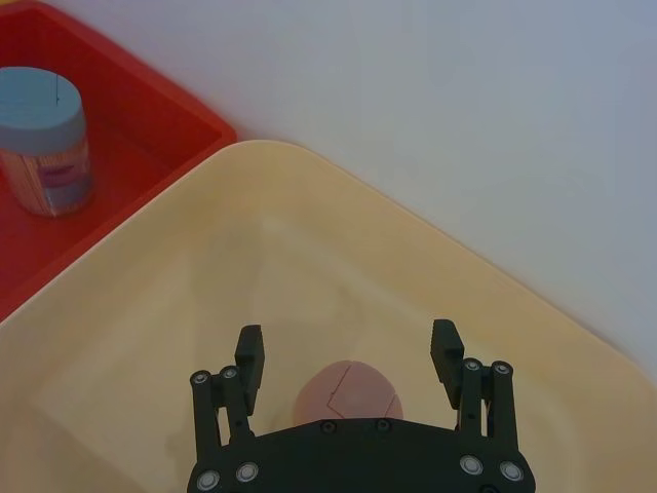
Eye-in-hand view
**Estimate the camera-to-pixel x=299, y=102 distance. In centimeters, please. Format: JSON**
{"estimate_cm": 26}

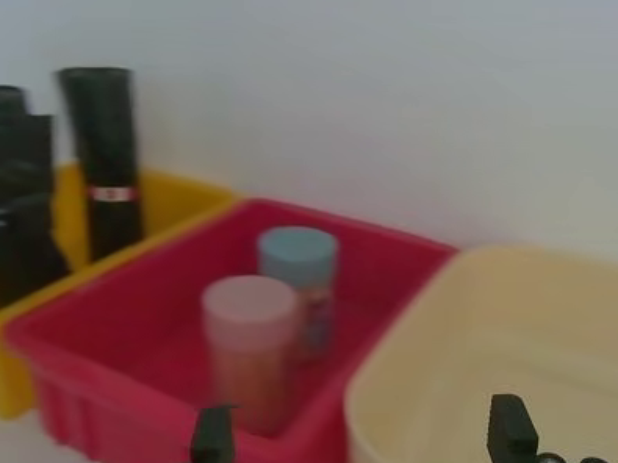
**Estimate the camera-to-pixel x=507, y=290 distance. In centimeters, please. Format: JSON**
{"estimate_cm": 41}

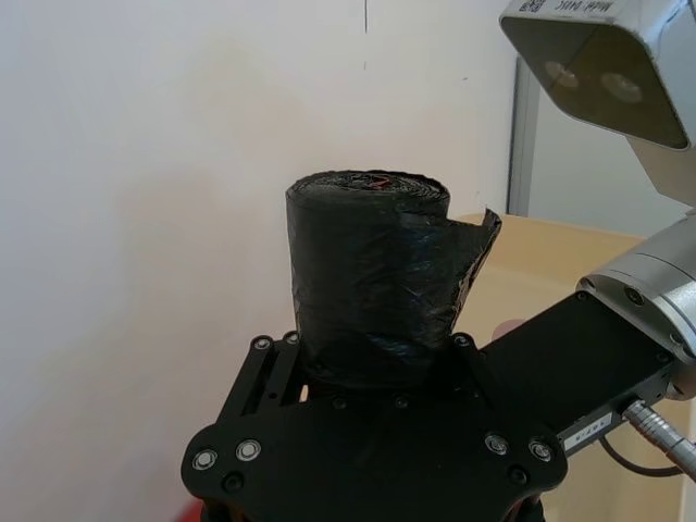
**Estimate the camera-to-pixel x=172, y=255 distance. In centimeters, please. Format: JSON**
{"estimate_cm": 22}

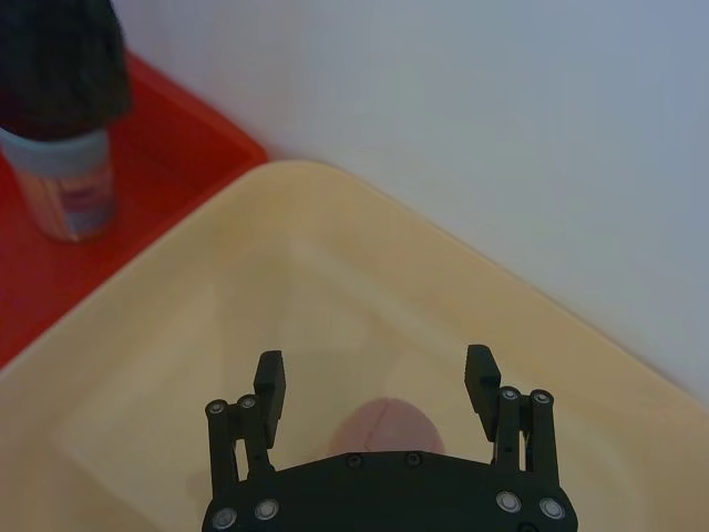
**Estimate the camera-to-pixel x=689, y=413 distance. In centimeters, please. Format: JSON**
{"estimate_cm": 25}

